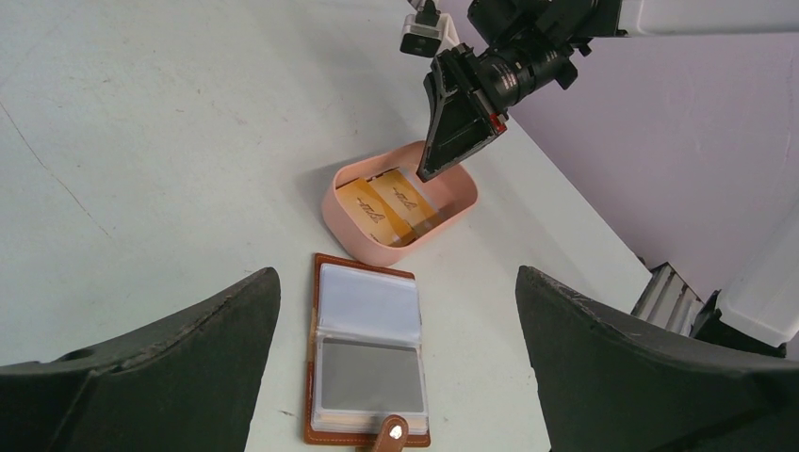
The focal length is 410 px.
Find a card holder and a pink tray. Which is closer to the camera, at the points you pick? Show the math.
Card holder: pixel (365, 377), depth ≈ 31.5 cm
Pink tray: pixel (450, 190), depth ≈ 49.0 cm
Comparison: 31.5 < 49.0
Answer: card holder
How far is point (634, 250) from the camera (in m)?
0.74
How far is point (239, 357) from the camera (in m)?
0.11
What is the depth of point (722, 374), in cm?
5.4
